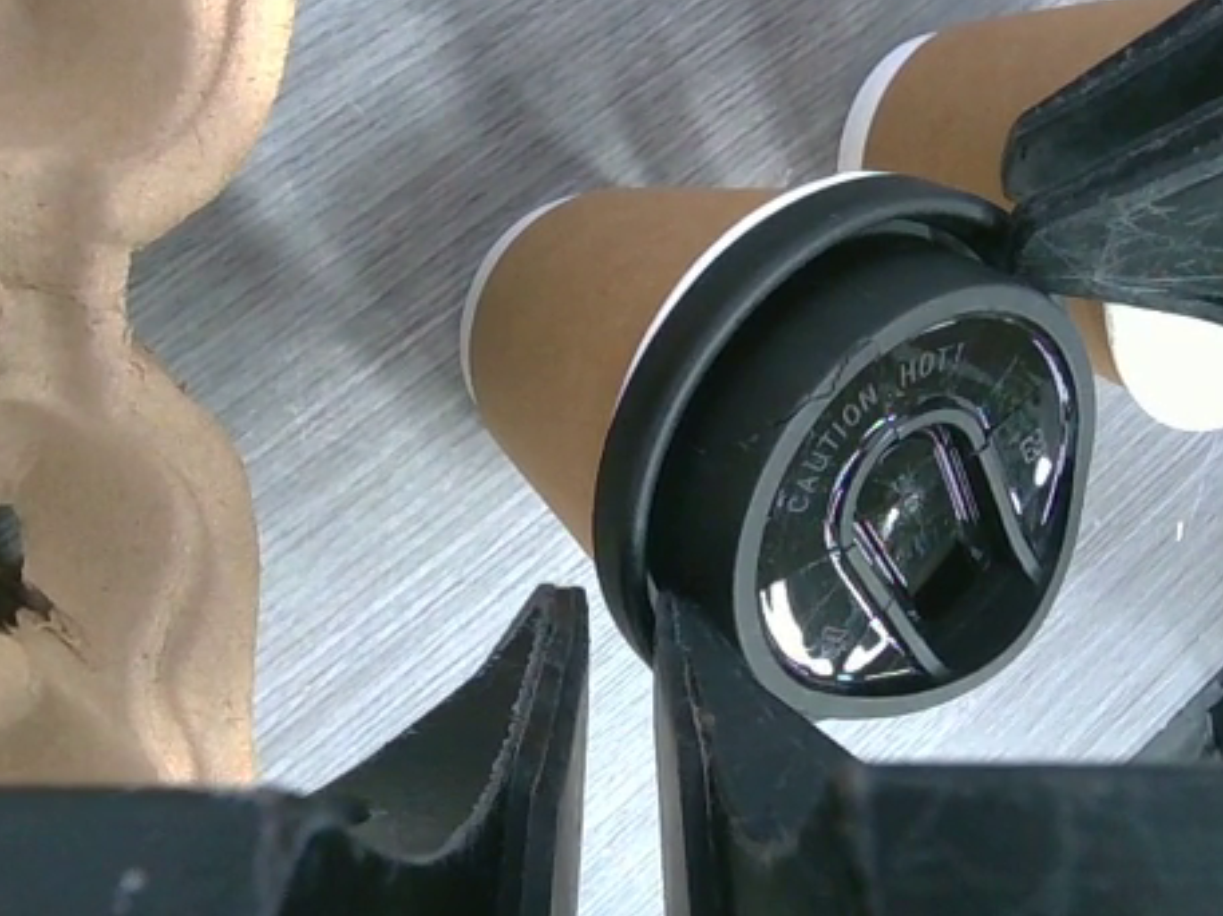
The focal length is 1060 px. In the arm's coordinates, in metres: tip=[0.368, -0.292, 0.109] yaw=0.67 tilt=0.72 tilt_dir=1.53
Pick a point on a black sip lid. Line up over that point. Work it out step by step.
Black sip lid: at (847, 456)
Where the gripper would land: (404, 431)
Error right in the image ≈ 0.030 m
Error up in the image ≈ 0.021 m (measured in the arm's xy plane; from this camera angle, the point appears below the landing spot)
Image right, in the arm's axes = (cos(yaw), sin(yaw)) = (cos(0.67), sin(0.67)) = (0.784, 0.621)
Image up, in the arm's axes = (-sin(yaw), cos(yaw)) = (-0.621, 0.784)
Move = error right * image right + error up * image up = 0.030 * (0.784, 0.621) + 0.021 * (-0.621, 0.784) = (0.010, 0.035) m
Target = tip + move = (0.368, -0.292) + (0.010, 0.035) = (0.378, -0.257) m
Length of the move = sqrt(0.010^2 + 0.035^2) = 0.036 m
Lined up before moving (within 0.02 m)? 0.036 >= 0.02, so no
